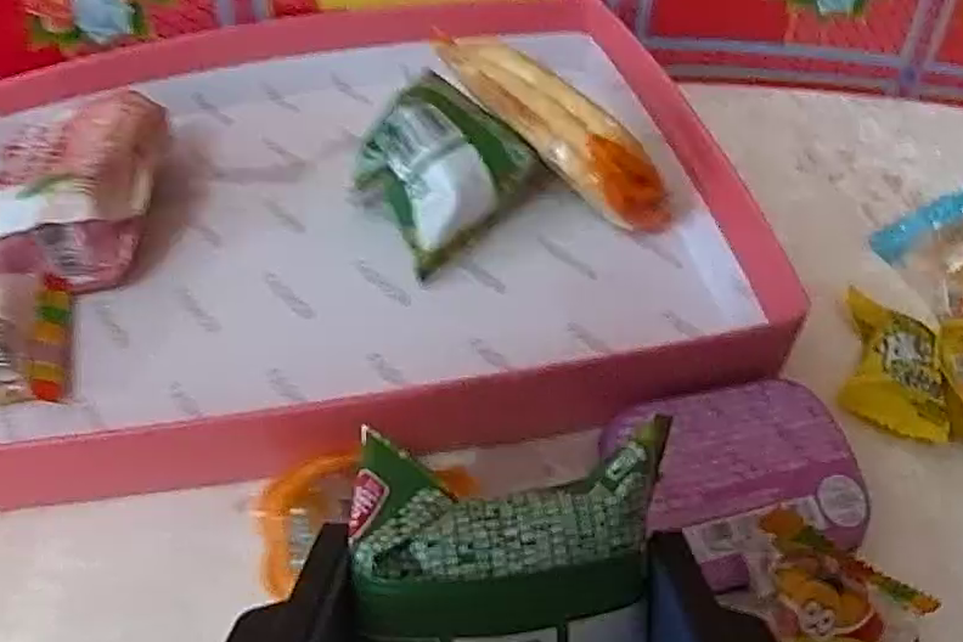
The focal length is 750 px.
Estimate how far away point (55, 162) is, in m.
0.20
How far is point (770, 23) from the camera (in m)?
0.28
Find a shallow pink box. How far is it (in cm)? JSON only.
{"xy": [272, 321], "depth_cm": 19.5}
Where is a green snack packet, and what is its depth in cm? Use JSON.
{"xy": [516, 601], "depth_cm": 10.0}
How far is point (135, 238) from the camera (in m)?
0.20
